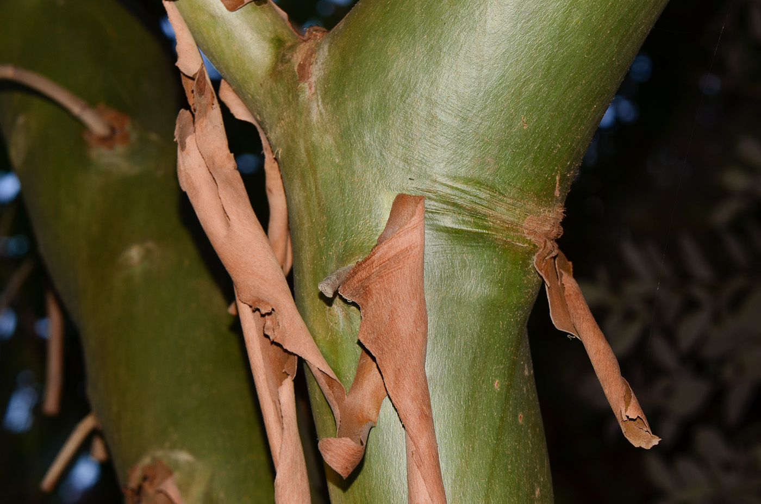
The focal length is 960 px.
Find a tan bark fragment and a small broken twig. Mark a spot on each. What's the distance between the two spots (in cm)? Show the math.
Tan bark fragment: at (592, 340), depth: about 39.9 cm
Small broken twig: at (68, 452), depth: about 56.7 cm
Difference across the image: about 28.4 cm
Depth difference = 56.7 - 39.9 = 16.8 cm
Straight-line distance = sqrt(difference across the image^2 + depth difference^2) = sqrt(28.4^2 + 16.8^2) = 33.0 cm
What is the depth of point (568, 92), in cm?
37.1
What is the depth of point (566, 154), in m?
0.381
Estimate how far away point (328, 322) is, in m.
0.382
